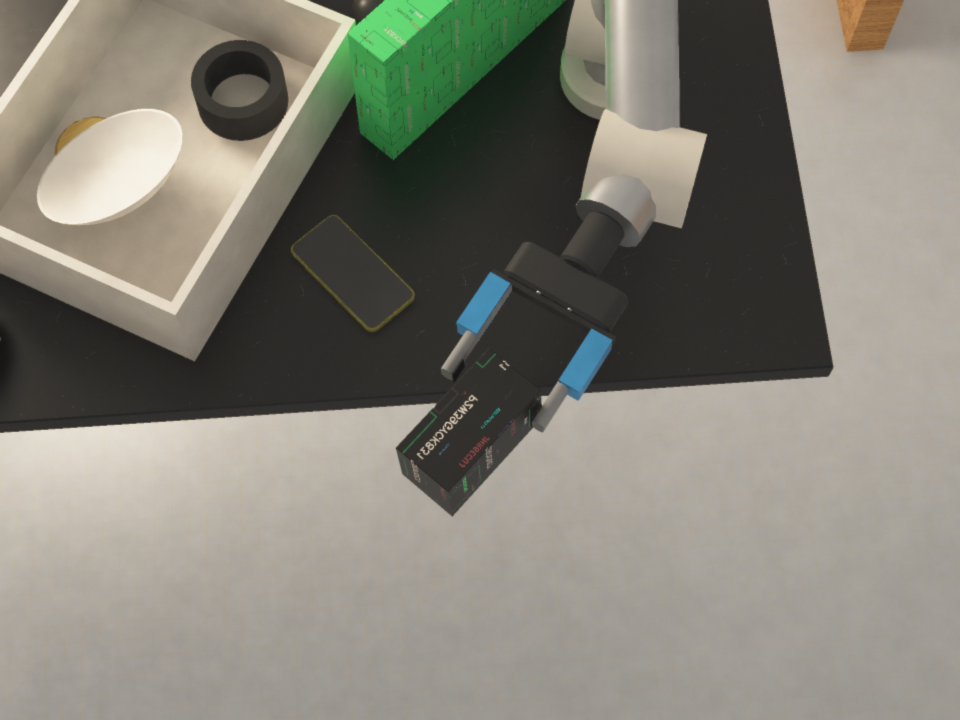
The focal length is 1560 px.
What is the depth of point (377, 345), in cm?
170.6
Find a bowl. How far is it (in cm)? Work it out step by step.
Pixel: (110, 168)
Opposite edges: (41, 210), (180, 127)
Size in pixels = sqrt((180 - 41)^2 + (210 - 127)^2) = 162 px
Real size: about 17.5 cm
Distance = focal length * real size / size in pixels = 1560 * 17.5 / 162 = 168.5 cm
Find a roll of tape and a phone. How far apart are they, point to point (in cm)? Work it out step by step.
Roll of tape: pixel (231, 65), depth: about 181.9 cm
Phone: pixel (352, 273), depth: about 173.1 cm
Gap across the image: about 28.9 cm
Depth gap = 181.9 - 173.1 = 8.8 cm
Distance = sqrt(gap across the image^2 + depth gap^2) = sqrt(28.9^2 + 8.8^2) = 30.2 cm
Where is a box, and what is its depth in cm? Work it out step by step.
Pixel: (469, 432)
Opposite edges: (419, 487), (521, 374)
Size in pixels = sqrt((521 - 419)^2 + (487 - 374)^2) = 152 px
Real size: about 14.0 cm
Distance = focal length * real size / size in pixels = 1560 * 14.0 / 152 = 143.7 cm
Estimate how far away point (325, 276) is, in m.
1.730
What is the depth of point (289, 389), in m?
1.685
